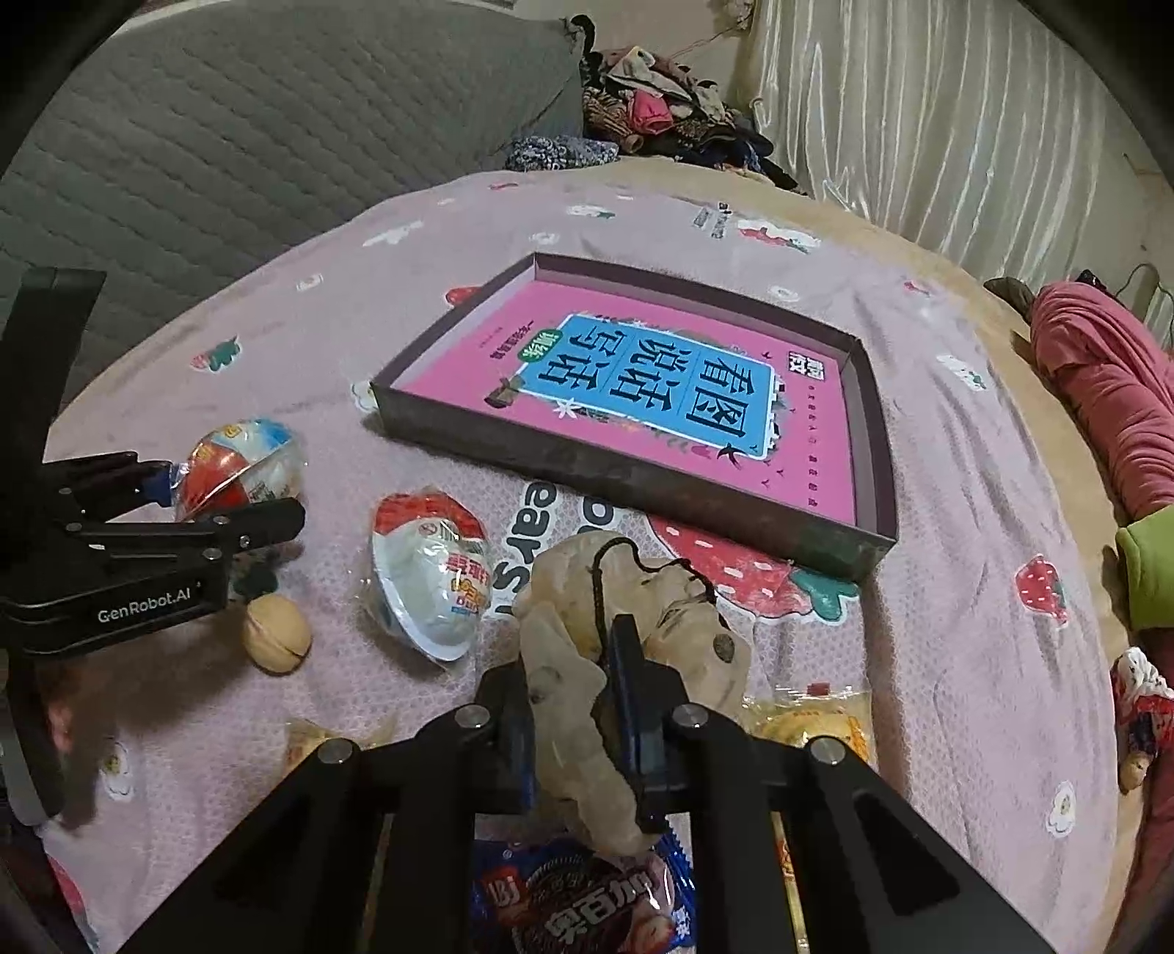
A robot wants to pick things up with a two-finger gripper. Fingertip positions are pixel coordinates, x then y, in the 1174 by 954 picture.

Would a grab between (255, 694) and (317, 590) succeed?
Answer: Yes

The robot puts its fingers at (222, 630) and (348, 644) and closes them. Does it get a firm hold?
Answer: Yes

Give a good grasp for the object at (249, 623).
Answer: [[249, 686], [312, 589]]

